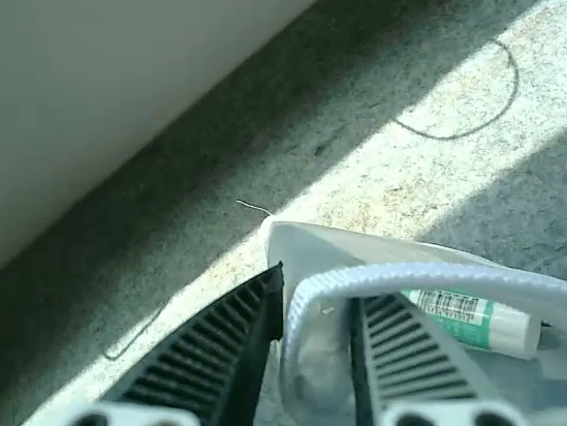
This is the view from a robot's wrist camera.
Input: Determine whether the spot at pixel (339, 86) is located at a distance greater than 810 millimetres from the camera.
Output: nope
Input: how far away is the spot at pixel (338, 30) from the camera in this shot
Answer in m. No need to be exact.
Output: 0.41 metres.
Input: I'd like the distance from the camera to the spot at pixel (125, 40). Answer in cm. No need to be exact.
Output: The depth is 37 centimetres.
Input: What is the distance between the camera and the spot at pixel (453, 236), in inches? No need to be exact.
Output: Around 12 inches.
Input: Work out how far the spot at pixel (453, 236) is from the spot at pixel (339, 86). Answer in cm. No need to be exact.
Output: It comes to 16 centimetres.
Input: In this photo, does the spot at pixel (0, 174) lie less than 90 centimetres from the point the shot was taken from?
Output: yep
